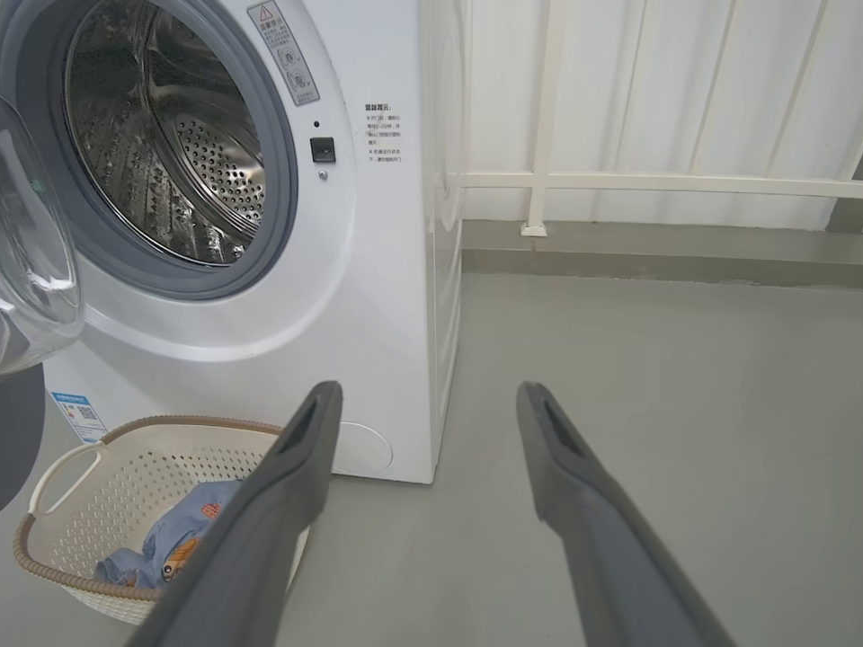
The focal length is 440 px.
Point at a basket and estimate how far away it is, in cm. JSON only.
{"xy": [165, 452], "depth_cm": 59.1}
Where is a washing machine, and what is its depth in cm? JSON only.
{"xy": [329, 113], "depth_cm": 37.7}
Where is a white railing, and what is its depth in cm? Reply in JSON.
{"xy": [541, 181], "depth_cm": 110.1}
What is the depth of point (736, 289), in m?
1.022
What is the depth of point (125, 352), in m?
0.558
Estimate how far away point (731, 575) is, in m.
0.487
